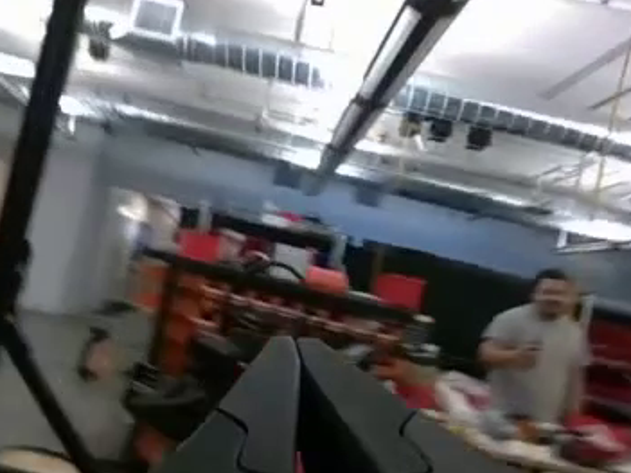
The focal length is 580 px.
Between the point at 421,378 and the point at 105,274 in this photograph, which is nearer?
the point at 421,378

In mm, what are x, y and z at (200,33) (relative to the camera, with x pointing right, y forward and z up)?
(-721, 3618, 1254)

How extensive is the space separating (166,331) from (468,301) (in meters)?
3.06

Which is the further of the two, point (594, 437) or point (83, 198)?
point (83, 198)

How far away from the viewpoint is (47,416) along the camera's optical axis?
705mm

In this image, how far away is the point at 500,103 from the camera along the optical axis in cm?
410.9

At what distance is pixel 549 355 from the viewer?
9.372ft

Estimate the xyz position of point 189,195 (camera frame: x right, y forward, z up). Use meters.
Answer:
(-1.158, 5.274, 0.375)

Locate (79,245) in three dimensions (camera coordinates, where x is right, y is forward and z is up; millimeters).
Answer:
(-2155, 5130, -79)

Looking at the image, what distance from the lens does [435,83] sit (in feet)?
13.26

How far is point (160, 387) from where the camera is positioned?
0.80 metres

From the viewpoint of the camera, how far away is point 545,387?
2844 mm

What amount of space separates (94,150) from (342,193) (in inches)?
91.05

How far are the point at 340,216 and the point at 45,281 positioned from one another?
8.935 feet

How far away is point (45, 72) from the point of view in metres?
0.71

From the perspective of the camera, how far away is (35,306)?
16.367 ft

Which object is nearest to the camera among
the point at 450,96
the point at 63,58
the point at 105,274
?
the point at 63,58

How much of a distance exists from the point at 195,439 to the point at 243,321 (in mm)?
2382

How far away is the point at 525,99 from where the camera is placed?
13.591 ft

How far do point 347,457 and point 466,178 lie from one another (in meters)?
5.28

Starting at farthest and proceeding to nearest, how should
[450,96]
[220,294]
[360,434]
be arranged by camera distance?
1. [450,96]
2. [220,294]
3. [360,434]

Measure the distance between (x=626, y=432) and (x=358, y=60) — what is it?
2.49 m
